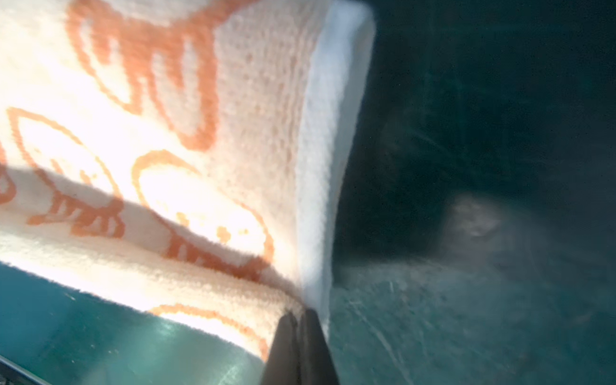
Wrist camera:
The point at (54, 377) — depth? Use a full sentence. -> Seen from the camera, the point at (54, 377) lies at a depth of 13.9 inches.
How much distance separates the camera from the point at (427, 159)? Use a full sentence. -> The point at (427, 159) lies at roughly 3.0 inches from the camera.
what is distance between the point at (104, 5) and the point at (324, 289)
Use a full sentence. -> Measured point to point, the point at (104, 5) and the point at (324, 289) are 3.5 inches apart.
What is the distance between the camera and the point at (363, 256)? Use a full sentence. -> The image puts the point at (363, 256) at a depth of 4.0 inches.
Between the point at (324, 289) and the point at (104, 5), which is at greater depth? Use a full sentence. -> Of the point at (324, 289) and the point at (104, 5), the one with the larger depth is the point at (324, 289).
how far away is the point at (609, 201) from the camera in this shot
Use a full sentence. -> The distance between the camera and the point at (609, 201) comes out to 2.7 inches.
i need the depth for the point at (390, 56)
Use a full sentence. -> In this image, the depth of the point at (390, 56) is roughly 2.6 inches.
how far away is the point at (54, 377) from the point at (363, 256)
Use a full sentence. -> The point at (363, 256) and the point at (54, 377) are 16.7 inches apart.
